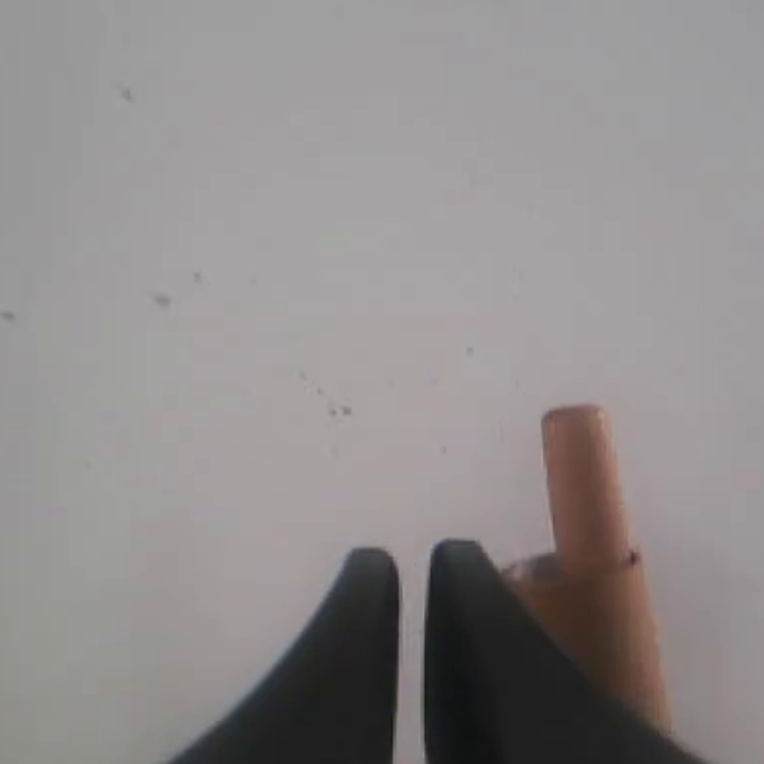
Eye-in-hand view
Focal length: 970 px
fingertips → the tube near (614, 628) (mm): 209
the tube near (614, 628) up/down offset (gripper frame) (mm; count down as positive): 108
